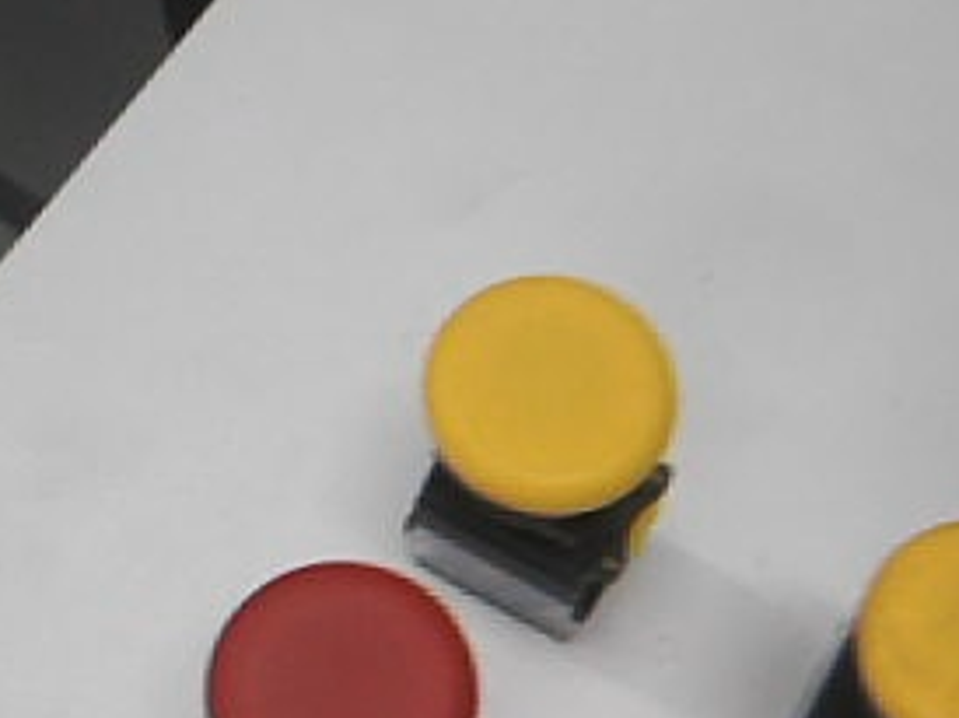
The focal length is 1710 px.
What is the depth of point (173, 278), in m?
0.34
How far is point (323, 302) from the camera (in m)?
0.34
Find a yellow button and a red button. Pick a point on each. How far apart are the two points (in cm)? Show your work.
Yellow button: at (551, 373), depth ≈ 25.4 cm
Red button: at (341, 688), depth ≈ 23.9 cm
Gap in the image plane ≈ 5.5 cm
Depth gap = 25.4 - 23.9 = 1.5 cm
Straight-line distance = sqrt(gap in the image plane^2 + depth gap^2) = sqrt(5.5^2 + 1.5^2) = 5.7 cm
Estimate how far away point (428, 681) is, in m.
0.24
